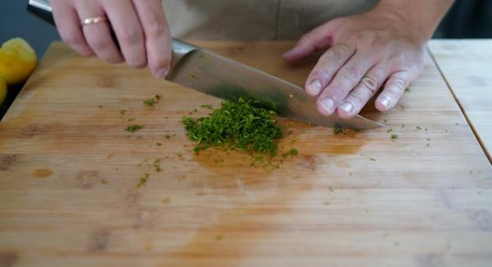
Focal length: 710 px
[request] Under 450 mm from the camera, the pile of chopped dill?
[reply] Nope.
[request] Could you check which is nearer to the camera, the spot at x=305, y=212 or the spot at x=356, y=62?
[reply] The spot at x=305, y=212.
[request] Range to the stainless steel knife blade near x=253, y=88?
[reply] 612 mm.
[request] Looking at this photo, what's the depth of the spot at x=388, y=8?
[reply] 691 mm.
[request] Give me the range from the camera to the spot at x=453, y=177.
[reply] 568 mm.
